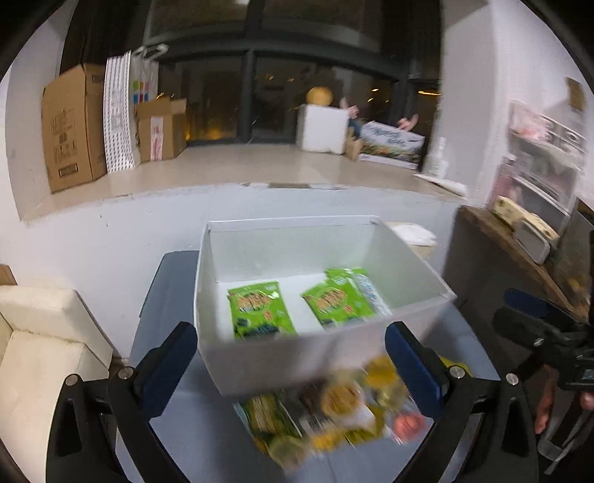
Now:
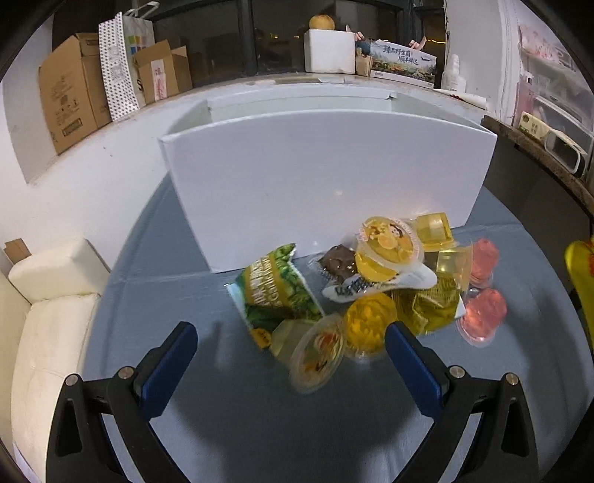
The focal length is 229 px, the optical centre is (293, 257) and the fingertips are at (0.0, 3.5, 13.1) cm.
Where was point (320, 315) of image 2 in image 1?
[299, 437]
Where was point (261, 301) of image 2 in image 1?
[263, 428]
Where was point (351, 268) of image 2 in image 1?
[317, 406]
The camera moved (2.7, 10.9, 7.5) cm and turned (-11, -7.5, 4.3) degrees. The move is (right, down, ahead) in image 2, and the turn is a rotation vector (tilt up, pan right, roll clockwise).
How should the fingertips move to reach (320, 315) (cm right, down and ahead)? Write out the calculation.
Match in image 1: (299, 437)
Lens distortion: too large to triangulate
Depth ≈ 13.9 cm
Right of the camera = (x - centre x) · depth / focal length = (320 - 293) · 13.9 / 229 = 1.6 cm
Down from the camera = (y - centre y) · depth / focal length = (315 - 257) · 13.9 / 229 = 3.5 cm
Offset = (right, down, depth) - fingertips = (1.6, 3.5, 13.9) - (0.0, 3.5, 13.1) = (1.6, 0.0, 0.8) cm
Between the fingers? maybe
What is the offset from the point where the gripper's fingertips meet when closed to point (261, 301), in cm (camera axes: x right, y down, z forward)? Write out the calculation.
Match in image 1: (263, 428)
Lens distortion: too large to triangulate
Depth ≈ 14.1 cm
Right of the camera = (x - centre x) · depth / focal length = (261 - 293) · 14.1 / 229 = -2.0 cm
Down from the camera = (y - centre y) · depth / focal length = (301 - 257) · 14.1 / 229 = 2.7 cm
Offset = (right, down, depth) - fingertips = (-2.0, 2.7, 14.1) - (0.0, 3.5, 13.1) = (-2.0, -0.8, 1.0) cm
Between the fingers? maybe
